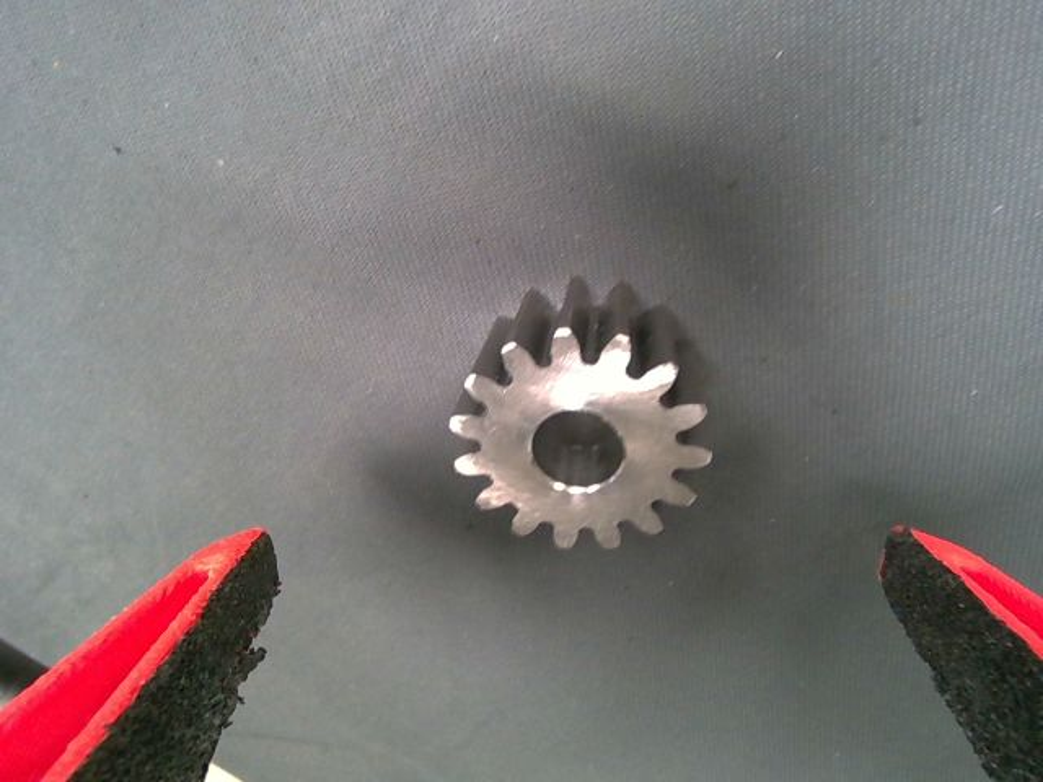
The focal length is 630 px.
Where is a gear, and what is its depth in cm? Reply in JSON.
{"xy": [571, 367], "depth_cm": 9.1}
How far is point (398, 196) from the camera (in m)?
0.106
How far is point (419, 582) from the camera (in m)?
0.149
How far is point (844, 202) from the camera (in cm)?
9.8
